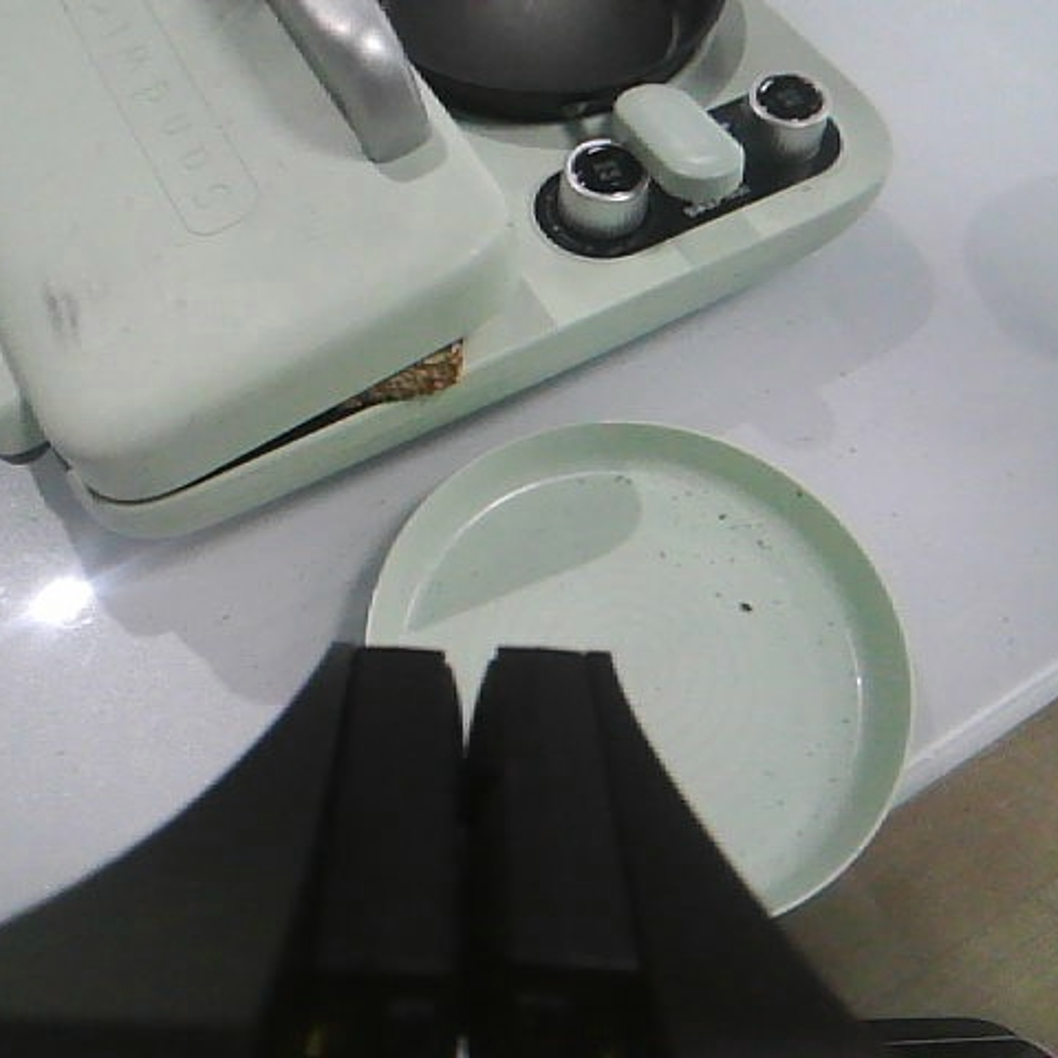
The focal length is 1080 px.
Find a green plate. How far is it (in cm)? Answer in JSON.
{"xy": [638, 541], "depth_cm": 40.6}
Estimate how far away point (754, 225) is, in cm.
41.6
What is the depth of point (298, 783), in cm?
8.6
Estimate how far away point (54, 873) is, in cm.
34.9
